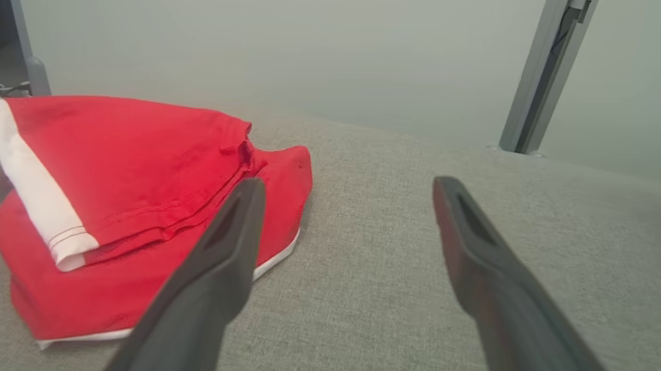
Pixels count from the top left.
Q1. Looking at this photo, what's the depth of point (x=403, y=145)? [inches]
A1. 17.1

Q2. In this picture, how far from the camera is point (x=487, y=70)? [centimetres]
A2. 65.7

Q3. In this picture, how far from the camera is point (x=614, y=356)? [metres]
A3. 0.232

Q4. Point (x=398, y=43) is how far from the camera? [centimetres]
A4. 66.3

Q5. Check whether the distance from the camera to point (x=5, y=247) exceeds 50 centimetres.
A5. Nope.

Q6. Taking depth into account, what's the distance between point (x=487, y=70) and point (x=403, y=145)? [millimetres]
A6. 317

